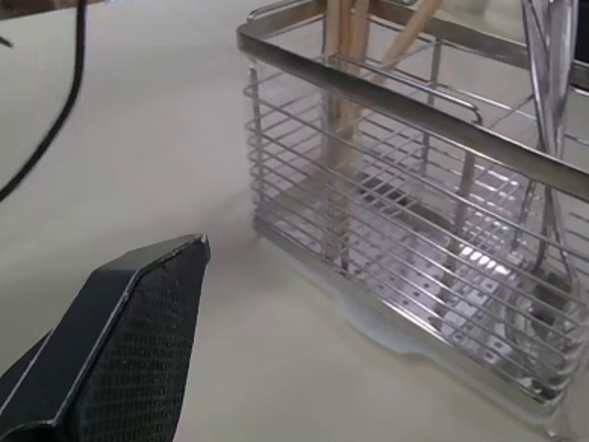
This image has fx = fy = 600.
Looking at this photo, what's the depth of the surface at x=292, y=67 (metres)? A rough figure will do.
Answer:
Estimated at 0.27 m.
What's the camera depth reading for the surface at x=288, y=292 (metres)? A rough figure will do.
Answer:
Estimated at 0.34 m.
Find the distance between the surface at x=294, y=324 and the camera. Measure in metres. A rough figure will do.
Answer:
I'd estimate 0.32 m.
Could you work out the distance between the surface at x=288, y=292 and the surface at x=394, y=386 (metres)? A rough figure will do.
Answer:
Close to 0.08 m.
